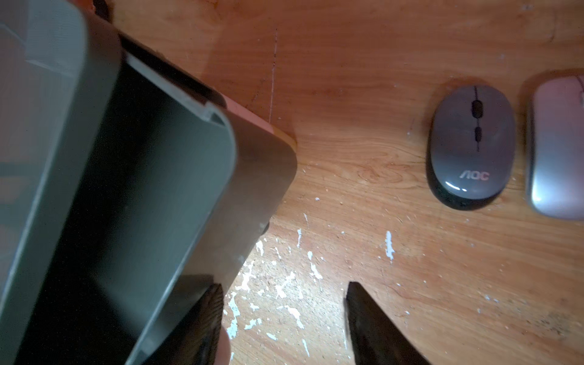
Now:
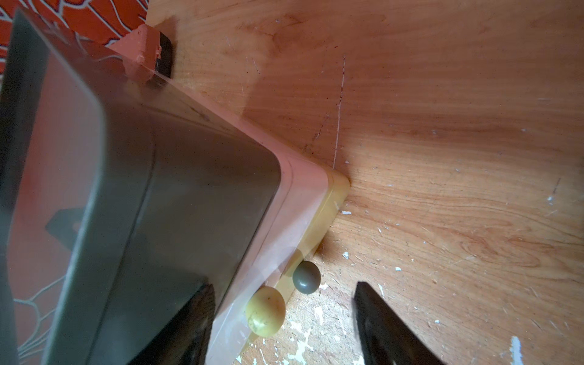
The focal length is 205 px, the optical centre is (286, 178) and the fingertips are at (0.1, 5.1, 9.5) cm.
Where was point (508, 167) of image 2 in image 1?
[386, 113]
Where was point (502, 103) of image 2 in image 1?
[383, 66]
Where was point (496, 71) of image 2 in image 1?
[380, 42]
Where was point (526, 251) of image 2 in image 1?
[395, 171]
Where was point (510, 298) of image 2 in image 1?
[385, 205]
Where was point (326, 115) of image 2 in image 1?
[262, 78]
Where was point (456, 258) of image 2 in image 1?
[355, 183]
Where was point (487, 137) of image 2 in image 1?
[373, 92]
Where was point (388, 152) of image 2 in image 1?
[309, 108]
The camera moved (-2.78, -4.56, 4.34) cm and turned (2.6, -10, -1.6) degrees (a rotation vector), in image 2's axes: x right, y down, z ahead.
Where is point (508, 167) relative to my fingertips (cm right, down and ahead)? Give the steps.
Same point in image 1: (386, 113)
Lens distortion: small
Corrected for the turn = (386, 113) rotated by (-2.6, 10, 1.6) degrees = (435, 120)
Disparity in x = 435 − 508 = -73 px
Pixels from centre = 435 − 286 = 149 px
Depth = (focal length × move right − pixels from centre × move ahead) / disparity = (205 × (-2.78) − 149 × 4.34) / (-73) = (-569.9 − 646.66) / (-73) = -1216.56 / (-73) = 16.7 cm
Right of the camera = (x − centre x) × depth / focal length = (508 − 286) × 16.7 / 205 = 18.1 cm
Down from the camera = (y − centre y) × depth / focal length = (167 − 178) × 16.7 / 205 = -0.9 cm
From the fingertips = (right, down, depth) − fingertips = (18.1, -0.9, 16.7) − (0.1, 5.1, 9.5) = (18.0, -6.0, 7.2) cm
Is that point where the fingertips would close? no
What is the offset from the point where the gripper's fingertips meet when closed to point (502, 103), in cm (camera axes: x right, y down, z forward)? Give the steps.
Same point in image 1: (383, 66)
Lens distortion: small
Corrected for the turn = (383, 66) rotated by (-2.6, 10, 1.6) degrees = (431, 70)
Disparity in x = 431 − 502 = -71 px
Pixels from centre = 431 − 286 = 145 px
Depth = (focal length × move right − pixels from centre × move ahead) / disparity = (205 × (-2.78) − 145 × 4.34) / (-71) = (-569.9 − 629.3) / (-71) = -1199.2 / (-71) = 16.9 cm
Right of the camera ≈ 18.0 cm
Down from the camera ≈ -5.8 cm
From the fingertips = (right, down, depth) − fingertips = (18.0, -5.8, 16.9) − (0.1, 5.1, 9.5) = (17.9, -10.9, 7.4) cm
Is that point where the fingertips would close? no
